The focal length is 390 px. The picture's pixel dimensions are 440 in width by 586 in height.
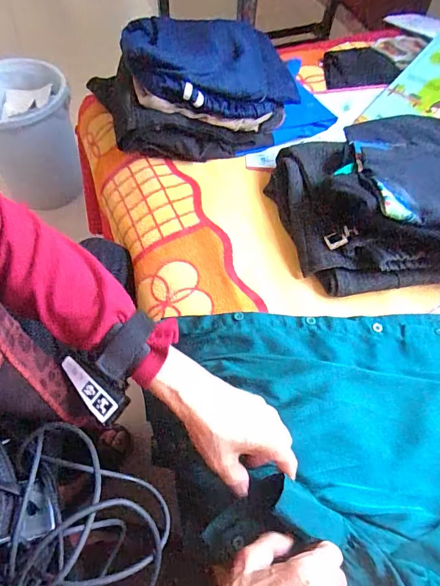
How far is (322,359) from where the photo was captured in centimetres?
45.6

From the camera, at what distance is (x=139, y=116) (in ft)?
2.009

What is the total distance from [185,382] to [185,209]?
324mm

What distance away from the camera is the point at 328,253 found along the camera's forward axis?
515mm

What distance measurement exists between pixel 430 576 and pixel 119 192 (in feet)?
1.975

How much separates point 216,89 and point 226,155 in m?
0.094

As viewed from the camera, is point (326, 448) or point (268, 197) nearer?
point (326, 448)

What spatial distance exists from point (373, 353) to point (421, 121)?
15.46 inches

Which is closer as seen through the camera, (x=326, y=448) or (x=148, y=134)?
(x=326, y=448)

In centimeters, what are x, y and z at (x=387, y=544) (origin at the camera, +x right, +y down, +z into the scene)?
(15.0, 22.9, 35.1)

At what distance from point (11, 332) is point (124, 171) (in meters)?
0.418

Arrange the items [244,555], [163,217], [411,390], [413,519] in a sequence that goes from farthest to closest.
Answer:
1. [163,217]
2. [411,390]
3. [413,519]
4. [244,555]

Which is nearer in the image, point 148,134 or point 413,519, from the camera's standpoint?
point 413,519

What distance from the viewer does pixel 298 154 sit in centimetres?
57.4

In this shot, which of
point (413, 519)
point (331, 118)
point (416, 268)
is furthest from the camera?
point (331, 118)

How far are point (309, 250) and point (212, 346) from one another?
0.605 ft

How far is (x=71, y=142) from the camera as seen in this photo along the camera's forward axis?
1039 mm

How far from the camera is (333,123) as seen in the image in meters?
0.702

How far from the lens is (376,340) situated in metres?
0.477

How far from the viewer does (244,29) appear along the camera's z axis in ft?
2.292

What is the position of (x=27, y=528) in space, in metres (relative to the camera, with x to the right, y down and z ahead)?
(-0.157, 0.193, 0.299)

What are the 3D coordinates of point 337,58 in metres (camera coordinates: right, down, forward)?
(0.222, -0.448, 0.806)

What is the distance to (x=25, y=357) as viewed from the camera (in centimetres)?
29.7
